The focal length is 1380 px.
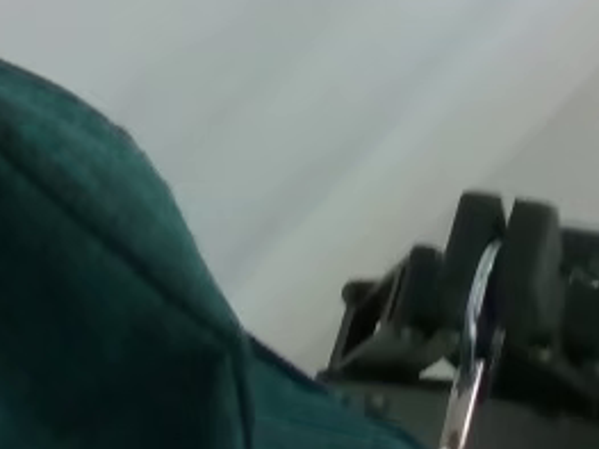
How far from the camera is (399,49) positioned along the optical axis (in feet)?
3.738

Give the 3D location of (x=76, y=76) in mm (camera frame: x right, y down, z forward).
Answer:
(-127, -84, 784)

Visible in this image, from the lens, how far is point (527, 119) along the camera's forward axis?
1.671 metres

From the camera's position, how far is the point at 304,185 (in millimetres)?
1219

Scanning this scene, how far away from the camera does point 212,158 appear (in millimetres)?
1019

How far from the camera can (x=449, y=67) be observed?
50.28 inches

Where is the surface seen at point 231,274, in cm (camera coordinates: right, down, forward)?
(-6.2, 4.5, 125.1)

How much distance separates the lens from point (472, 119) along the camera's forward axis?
1.475 m

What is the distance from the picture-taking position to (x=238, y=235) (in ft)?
3.897

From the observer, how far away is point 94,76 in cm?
80.0

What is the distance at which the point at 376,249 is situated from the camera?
1587mm

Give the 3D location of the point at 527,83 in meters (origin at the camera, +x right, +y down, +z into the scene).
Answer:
(0.249, -0.155, 1.537)
